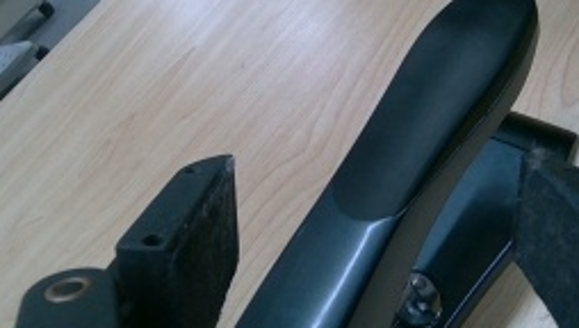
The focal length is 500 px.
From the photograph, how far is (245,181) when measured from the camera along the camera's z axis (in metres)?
0.30

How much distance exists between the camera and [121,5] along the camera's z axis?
19.79 inches

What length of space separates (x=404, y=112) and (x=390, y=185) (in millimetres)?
23

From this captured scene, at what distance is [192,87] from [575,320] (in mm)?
333

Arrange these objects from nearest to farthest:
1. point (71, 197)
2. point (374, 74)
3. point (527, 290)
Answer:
1. point (527, 290)
2. point (374, 74)
3. point (71, 197)

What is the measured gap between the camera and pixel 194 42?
409mm

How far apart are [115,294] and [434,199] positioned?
0.332ft

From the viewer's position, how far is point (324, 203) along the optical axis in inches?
5.99

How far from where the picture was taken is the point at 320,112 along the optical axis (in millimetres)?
306

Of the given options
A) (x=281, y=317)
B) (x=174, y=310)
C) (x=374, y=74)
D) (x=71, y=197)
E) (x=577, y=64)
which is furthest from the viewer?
(x=71, y=197)

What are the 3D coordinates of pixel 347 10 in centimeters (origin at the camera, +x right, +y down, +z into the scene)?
(4.2, -10.9, 34.7)

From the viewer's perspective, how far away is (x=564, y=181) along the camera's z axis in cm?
8.3

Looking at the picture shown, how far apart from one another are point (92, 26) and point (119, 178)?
0.22 metres

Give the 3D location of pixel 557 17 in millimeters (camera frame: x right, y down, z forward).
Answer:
(150, -82, 265)

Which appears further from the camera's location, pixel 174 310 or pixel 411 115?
pixel 411 115

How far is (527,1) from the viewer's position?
0.15m

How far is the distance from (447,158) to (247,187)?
17.6cm

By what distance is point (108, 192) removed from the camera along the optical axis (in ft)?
1.17

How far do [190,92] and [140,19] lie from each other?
0.464 feet

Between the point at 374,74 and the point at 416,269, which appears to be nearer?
the point at 416,269

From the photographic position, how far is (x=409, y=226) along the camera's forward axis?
5.58 inches

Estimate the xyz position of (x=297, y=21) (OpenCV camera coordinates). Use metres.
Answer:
(0.007, -0.105, 0.365)

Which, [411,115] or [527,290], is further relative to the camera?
[527,290]
